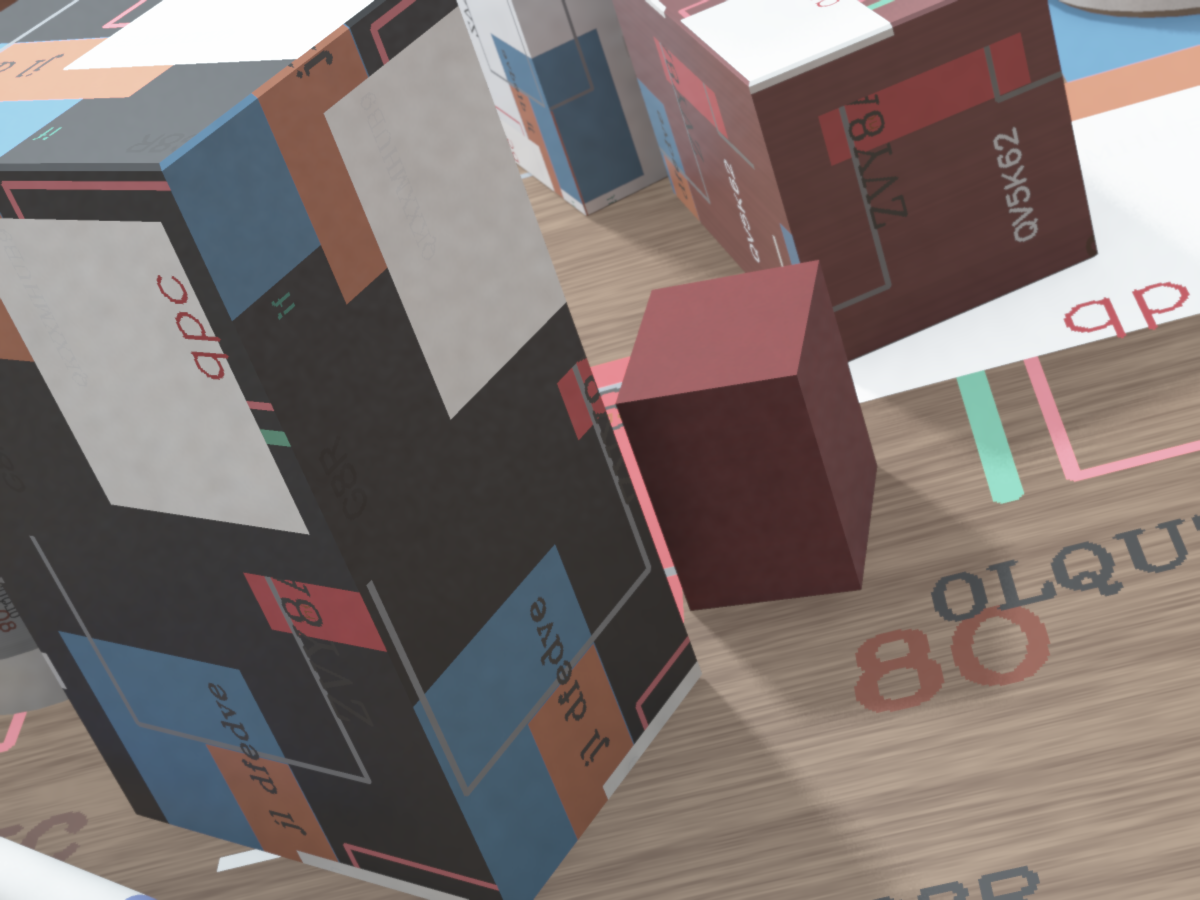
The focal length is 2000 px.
From the lens, the block at (751, 437) is about 369 mm away.
The camera is separated from the spot at (625, 341) by 496 mm.
Comparing how far the spot at (136, 133) and the spot at (786, 189) are from the camera, the farther is the spot at (786, 189).
Straight-line distance, the spot at (625, 341) to the block at (751, 437): 130 mm.
The scene depth at the spot at (829, 253) is 440 mm.
